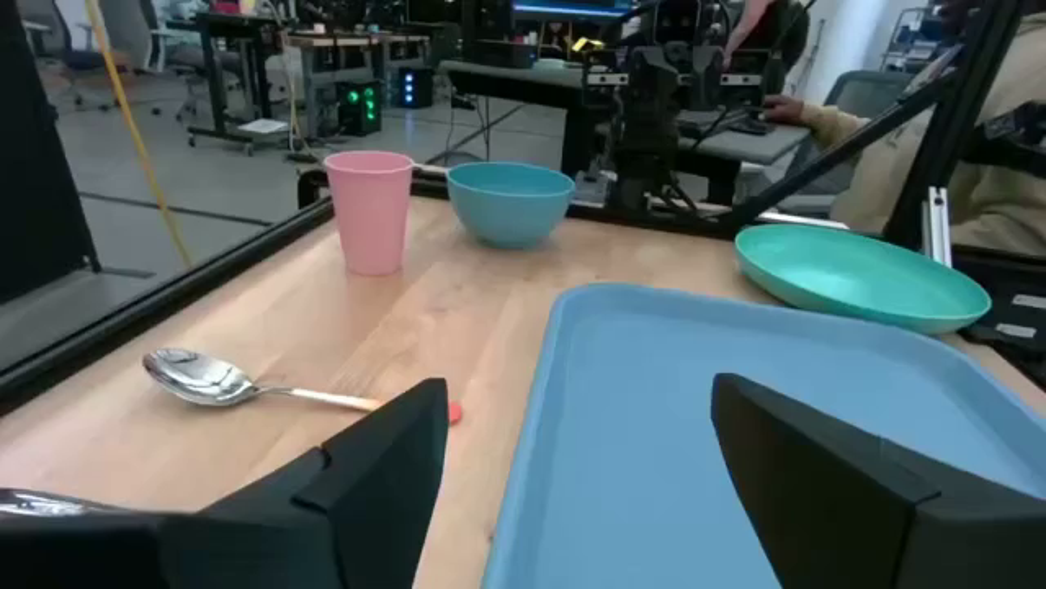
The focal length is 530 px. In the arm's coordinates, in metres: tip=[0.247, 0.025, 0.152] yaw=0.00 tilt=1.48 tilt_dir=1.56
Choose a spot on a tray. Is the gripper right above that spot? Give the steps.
Tray: pixel (623, 516)
Spot straight below the gripper: below the image
Offset right in the image ≈ 0.060 m
Offset up in the image ≈ 0.122 m
Image right, in the arm's axes = (cos(yaw), sin(yaw)) = (cos(0.00), sin(0.00)) = (1.000, 0.000)
Image up, in the arm's axes = (-sin(yaw), cos(yaw)) = (0.000, 1.000)
Move = offset right × image right + offset up × image up = 0.060 × (1.000, 0.000) + 0.122 × (0.000, 1.000) = (0.060, 0.122) m
Goal = tip + move = (0.247, 0.025) + (0.060, 0.122) = (0.307, 0.147) m
Distance to move = √(0.060² + 0.122²) = 0.136 m
Lined up (within 0.02 m)? 0.136 ≥ 0.02, so no
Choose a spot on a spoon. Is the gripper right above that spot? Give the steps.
Spoon: pixel (193, 375)
Spot straight below the gripper: below the image
Offset right in the image ≈ -0.211 m
Offset up in the image ≈ 0.193 m
Image right, in the arm's axes = (cos(yaw), sin(yaw)) = (cos(0.00), sin(0.00)) = (1.000, 0.000)
Image up, in the arm's axes = (-sin(yaw), cos(yaw)) = (0.000, 1.000)
Move = offset right × image right + offset up × image up = -0.211 × (1.000, 0.000) + 0.193 × (0.000, 1.000) = (-0.211, 0.193) m
Goal = tip + move = (0.247, 0.025) + (-0.211, 0.193) = (0.036, 0.218) m
Distance to move = √((-0.211)² + 0.193²) = 0.286 m
Lined up (within 0.02 m)? 0.286 ≥ 0.02, so no
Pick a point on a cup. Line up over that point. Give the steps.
Cup: pixel (368, 174)
Spot straight below the gripper: below the image
Offset right in the image ≈ -0.149 m
Offset up in the image ≈ 0.390 m
Image right, in the arm's axes = (cos(yaw), sin(yaw)) = (cos(0.00), sin(0.00)) = (1.000, 0.000)
Image up, in the arm's axes = (-sin(yaw), cos(yaw)) = (0.000, 1.000)
Move = offset right × image right + offset up × image up = -0.149 × (1.000, 0.000) + 0.390 × (0.000, 1.000) = (-0.149, 0.390) m
Goal = tip + move = (0.247, 0.025) + (-0.149, 0.390) = (0.098, 0.415) m
Distance to move = √((-0.149)² + 0.390²) = 0.417 m
Already lined up (within 0.02 m)? 0.417 ≥ 0.02, so no
